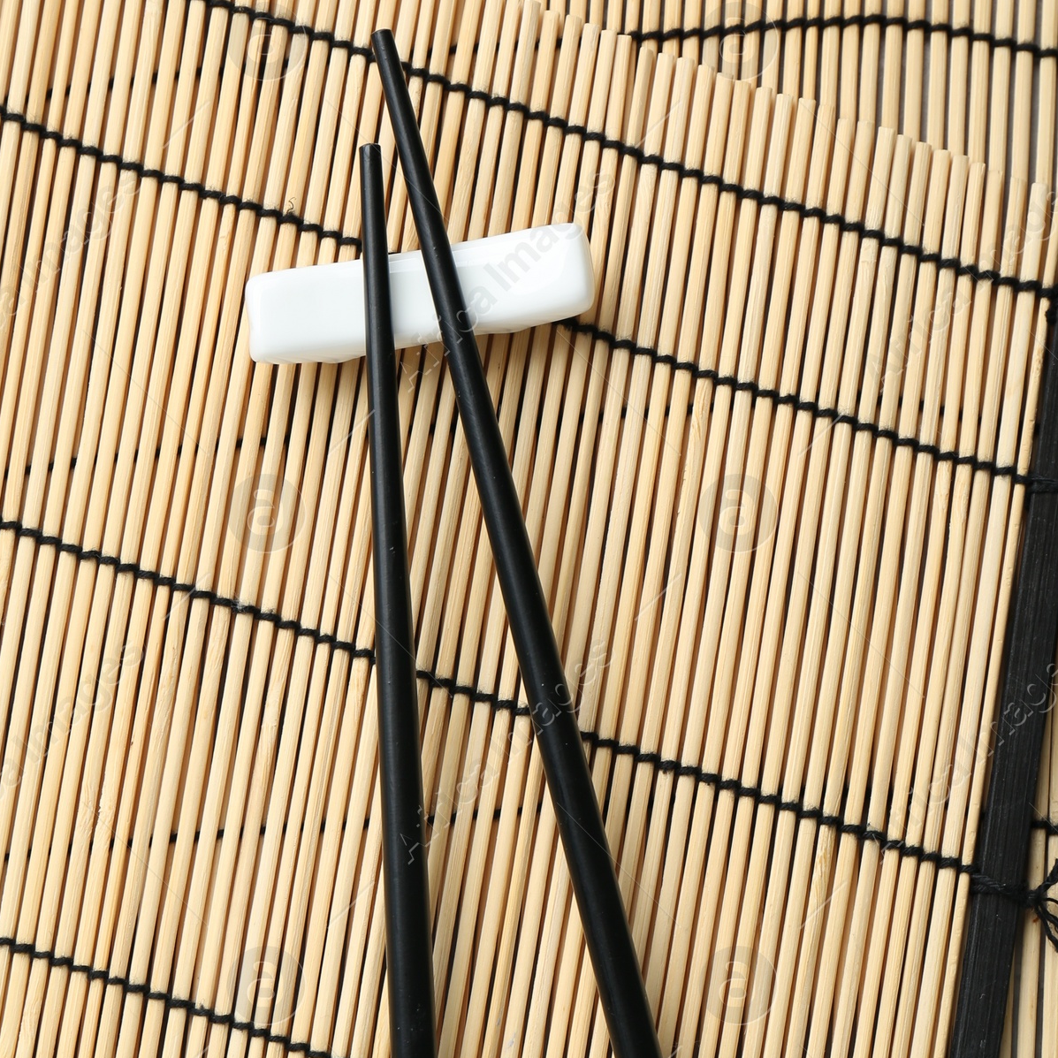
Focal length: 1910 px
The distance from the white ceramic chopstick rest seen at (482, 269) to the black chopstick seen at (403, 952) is 11 centimeters.
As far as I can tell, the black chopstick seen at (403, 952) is 29 centimeters from the camera.
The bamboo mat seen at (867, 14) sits 33 centimeters from the camera.
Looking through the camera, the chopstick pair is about 29 centimeters away.
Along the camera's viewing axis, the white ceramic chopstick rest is 30 centimeters out.
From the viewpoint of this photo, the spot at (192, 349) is 31 centimeters away.
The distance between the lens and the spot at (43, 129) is 31 centimeters.
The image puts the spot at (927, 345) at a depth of 31 centimeters.
